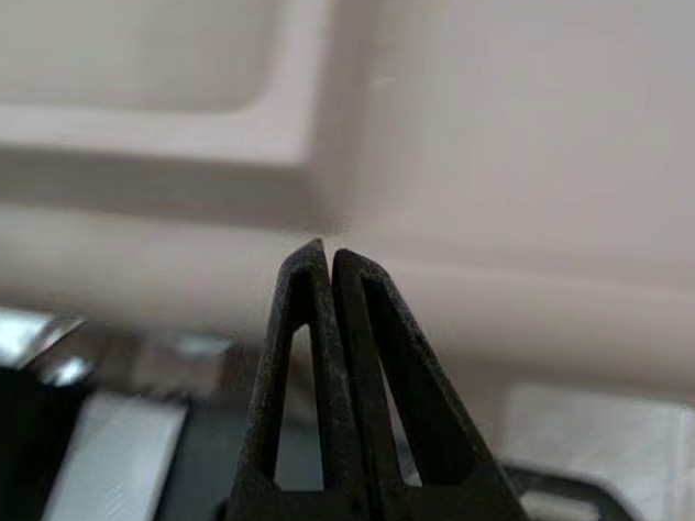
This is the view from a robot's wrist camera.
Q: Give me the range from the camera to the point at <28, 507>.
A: 0.341 m
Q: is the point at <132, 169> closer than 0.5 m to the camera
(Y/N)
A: Y
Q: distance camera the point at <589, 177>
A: 0.263 m
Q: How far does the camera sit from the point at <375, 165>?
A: 0.277 m
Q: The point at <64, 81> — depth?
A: 0.339 m
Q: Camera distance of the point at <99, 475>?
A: 0.342 m
